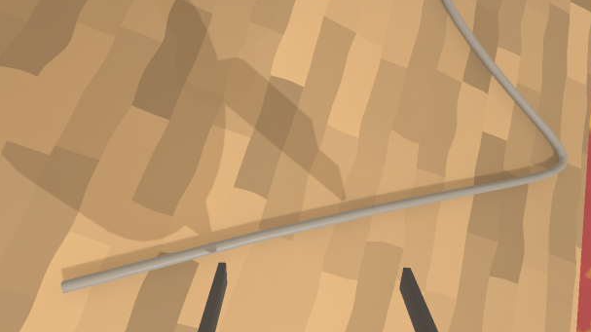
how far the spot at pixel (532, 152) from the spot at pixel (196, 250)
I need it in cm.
Somewhere around 20.4 cm.
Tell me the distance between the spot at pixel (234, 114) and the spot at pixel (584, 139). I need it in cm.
22.6 cm or so.
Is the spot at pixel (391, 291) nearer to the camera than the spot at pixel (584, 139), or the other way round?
The spot at pixel (391, 291), it seems.
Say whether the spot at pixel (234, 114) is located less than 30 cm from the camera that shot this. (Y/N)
Y
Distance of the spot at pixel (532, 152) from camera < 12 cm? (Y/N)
N
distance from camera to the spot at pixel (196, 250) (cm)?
The depth is 15.4 cm.
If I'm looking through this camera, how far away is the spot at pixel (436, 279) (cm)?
Its depth is about 18.6 cm.
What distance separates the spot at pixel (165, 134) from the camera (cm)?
16.6 cm.
